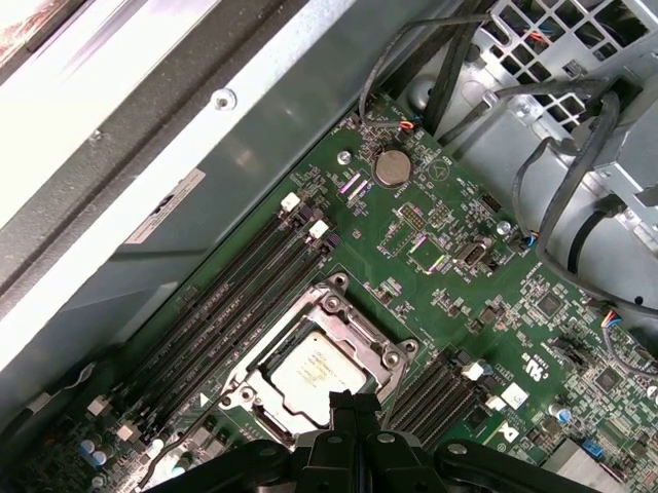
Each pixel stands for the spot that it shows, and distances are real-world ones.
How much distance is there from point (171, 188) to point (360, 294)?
6.44 inches

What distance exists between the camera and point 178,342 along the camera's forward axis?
0.748 feet

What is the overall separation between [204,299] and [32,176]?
134 mm

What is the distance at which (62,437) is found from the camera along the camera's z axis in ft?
0.74

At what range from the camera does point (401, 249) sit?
0.23 m

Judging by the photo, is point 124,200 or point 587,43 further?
point 587,43

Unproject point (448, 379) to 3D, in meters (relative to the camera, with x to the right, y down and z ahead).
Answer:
(0.068, 0.073, 0.231)

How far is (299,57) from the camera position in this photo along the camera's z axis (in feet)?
0.27

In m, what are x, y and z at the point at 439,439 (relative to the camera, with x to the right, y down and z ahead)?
(0.063, 0.107, 0.232)

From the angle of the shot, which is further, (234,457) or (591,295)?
(591,295)

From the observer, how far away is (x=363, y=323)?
8.94 inches

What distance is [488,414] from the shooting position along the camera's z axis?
235mm

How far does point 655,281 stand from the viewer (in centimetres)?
25.4

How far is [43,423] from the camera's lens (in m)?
0.22

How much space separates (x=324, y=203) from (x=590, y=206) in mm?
166

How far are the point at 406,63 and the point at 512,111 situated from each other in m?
0.07

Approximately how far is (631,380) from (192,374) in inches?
10.22

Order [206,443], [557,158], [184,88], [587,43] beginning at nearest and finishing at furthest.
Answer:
[184,88] < [587,43] < [206,443] < [557,158]

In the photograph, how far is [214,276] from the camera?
22.9 cm

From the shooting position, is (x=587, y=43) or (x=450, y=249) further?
(x=450, y=249)

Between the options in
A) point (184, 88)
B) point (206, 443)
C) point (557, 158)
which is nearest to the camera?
point (184, 88)

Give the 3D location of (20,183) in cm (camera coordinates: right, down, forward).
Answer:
(-18.8, -4.2, 24.5)

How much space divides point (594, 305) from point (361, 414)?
185 mm
